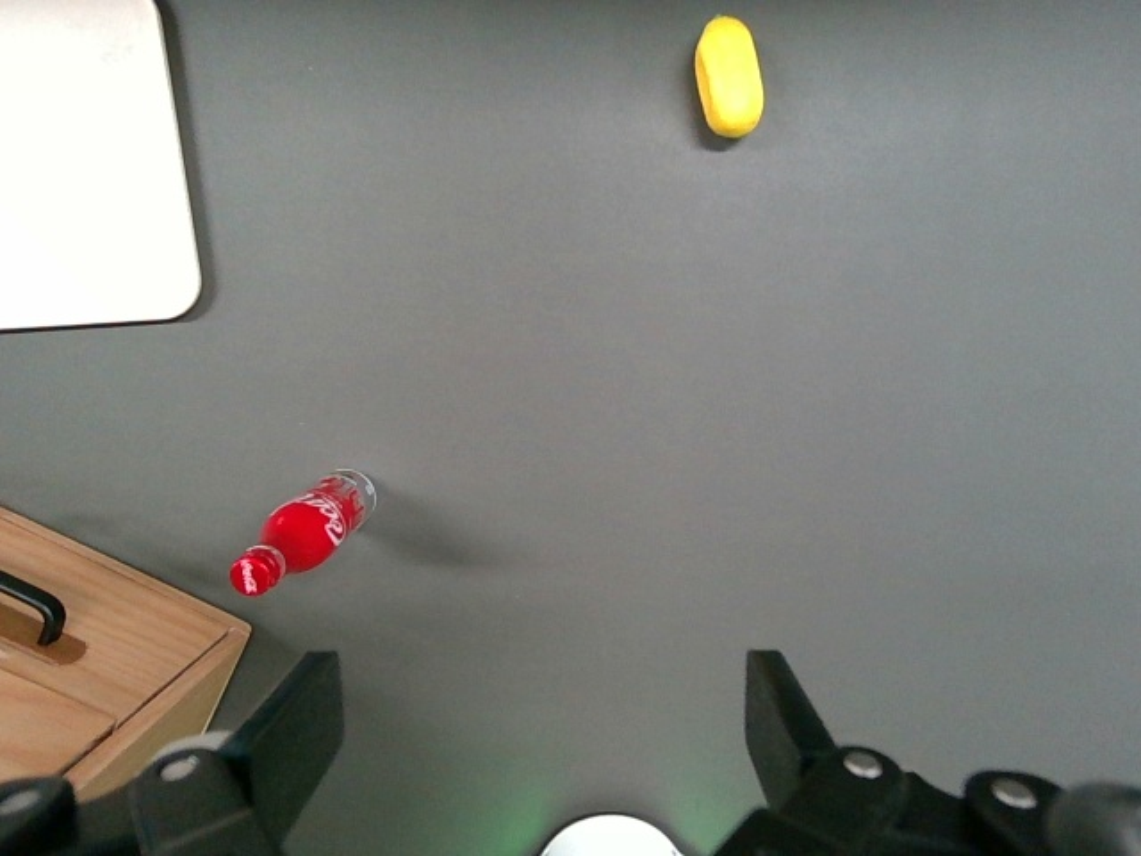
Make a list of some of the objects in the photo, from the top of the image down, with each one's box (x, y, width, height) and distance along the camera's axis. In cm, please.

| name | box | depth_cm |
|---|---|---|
| white board | [0, 0, 201, 330] | 56.1 |
| yellow plastic object | [695, 16, 70, 123] | 50.7 |
| red coca-cola bottle | [230, 469, 146, 127] | 48.5 |
| wooden drawer cabinet | [0, 508, 250, 291] | 51.9 |

